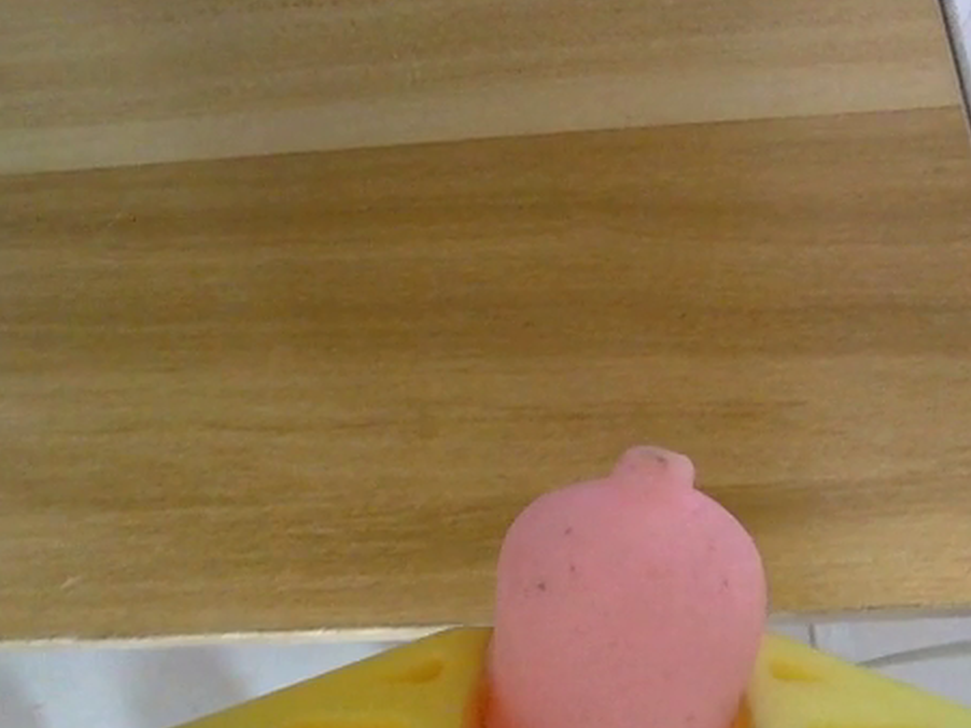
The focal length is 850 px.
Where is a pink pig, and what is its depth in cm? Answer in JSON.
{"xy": [631, 599], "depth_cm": 7.1}
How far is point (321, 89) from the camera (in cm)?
14.9
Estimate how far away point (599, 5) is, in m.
0.152
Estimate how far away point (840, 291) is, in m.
0.126
